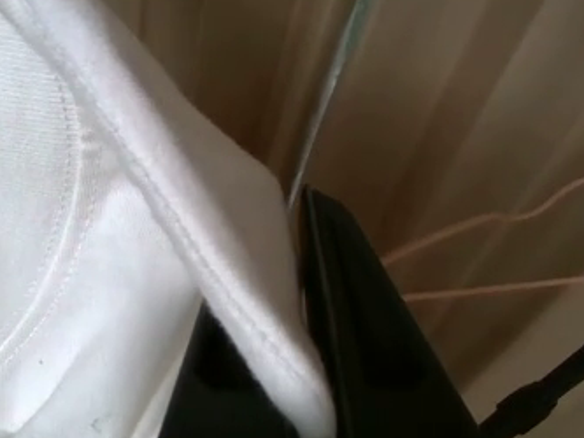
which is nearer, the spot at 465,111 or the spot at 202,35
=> The spot at 465,111.
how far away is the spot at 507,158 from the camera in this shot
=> 671 millimeters.
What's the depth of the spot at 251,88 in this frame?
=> 919 millimeters.
